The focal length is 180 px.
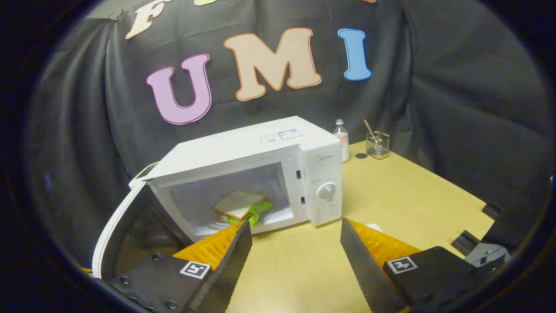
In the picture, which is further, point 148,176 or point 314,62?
point 314,62

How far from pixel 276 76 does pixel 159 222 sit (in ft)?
2.198

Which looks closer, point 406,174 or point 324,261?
point 324,261

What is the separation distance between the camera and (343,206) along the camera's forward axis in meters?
0.478

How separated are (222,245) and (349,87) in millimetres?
825

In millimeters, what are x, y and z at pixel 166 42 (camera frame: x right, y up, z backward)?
(-498, 541, -478)

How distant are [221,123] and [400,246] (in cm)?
73.6

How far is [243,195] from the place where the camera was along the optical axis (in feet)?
1.584

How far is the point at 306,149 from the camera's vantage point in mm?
324

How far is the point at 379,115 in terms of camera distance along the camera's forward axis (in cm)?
79.6

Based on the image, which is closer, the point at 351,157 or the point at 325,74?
the point at 325,74

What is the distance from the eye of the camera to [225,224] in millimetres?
434

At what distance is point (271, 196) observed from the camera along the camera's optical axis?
1.719 ft

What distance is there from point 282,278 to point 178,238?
0.844 ft

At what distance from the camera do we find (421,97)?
2.317 feet

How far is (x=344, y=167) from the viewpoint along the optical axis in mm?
672

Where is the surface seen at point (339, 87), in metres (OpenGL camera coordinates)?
(0.268, 0.347, -0.704)
